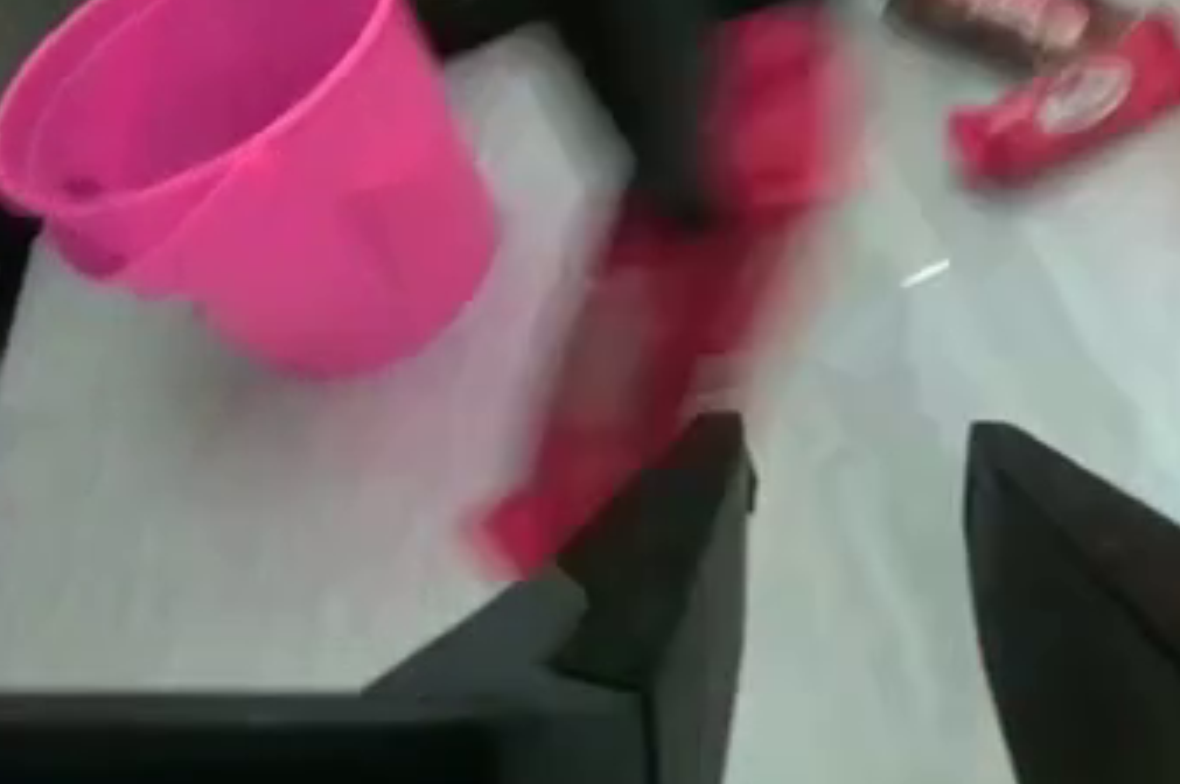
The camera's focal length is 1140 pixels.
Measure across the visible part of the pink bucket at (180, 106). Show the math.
True span ≈ 12.7 cm
Edge pixels: (55, 242), (443, 90)
Apparent span = √((443 − 55)² + (242 − 90)²) = 417 px
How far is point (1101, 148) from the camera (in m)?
0.39
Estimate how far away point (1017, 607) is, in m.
0.09
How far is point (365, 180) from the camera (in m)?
0.36
